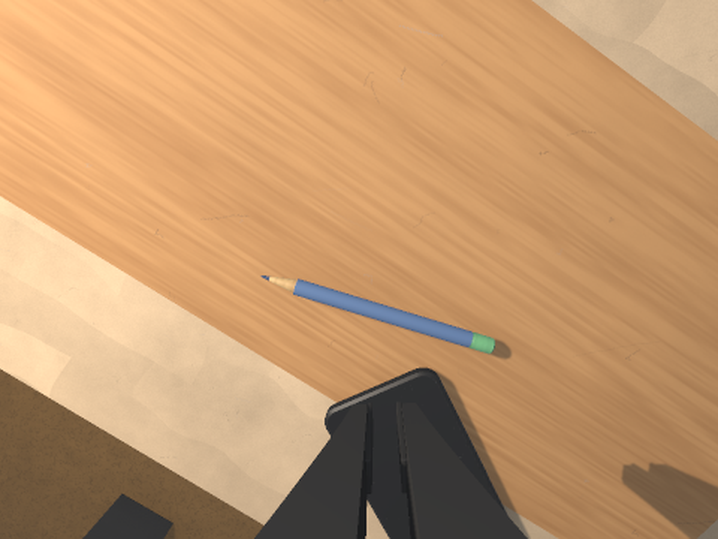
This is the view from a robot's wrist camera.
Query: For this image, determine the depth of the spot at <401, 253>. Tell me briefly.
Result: 19.8 cm or so.
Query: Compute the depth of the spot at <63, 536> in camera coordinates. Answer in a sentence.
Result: I'd say 133.8 cm.
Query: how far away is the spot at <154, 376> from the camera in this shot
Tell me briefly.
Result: 22.6 cm, roughly.
